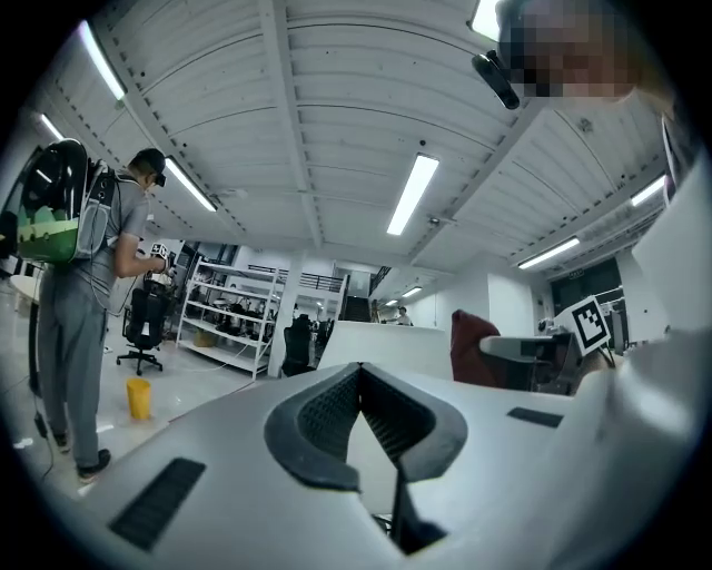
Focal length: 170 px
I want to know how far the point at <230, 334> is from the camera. 100.0 in
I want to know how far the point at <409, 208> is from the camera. 66.3 in
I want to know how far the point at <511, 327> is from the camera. 90.6 in
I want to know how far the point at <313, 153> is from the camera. 61.9 in
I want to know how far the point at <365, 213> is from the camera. 97.5 in
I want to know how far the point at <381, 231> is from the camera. 112.2 in
